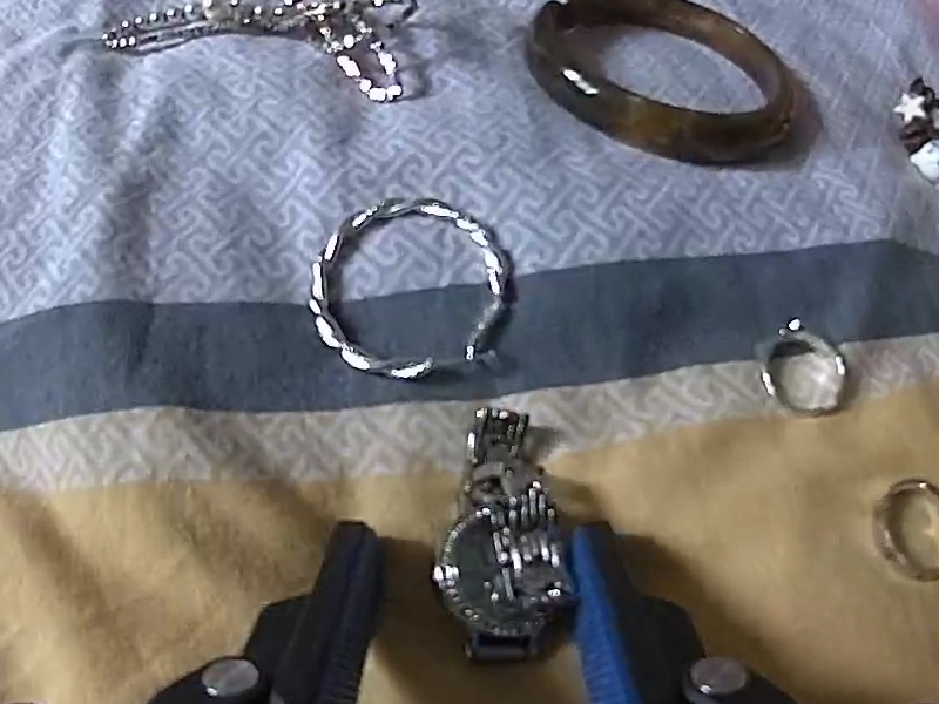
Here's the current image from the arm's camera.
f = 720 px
1. Would the watch go between two walls 1 centimetre apart?
No
2. depth of the watch
About 11.2 centimetres
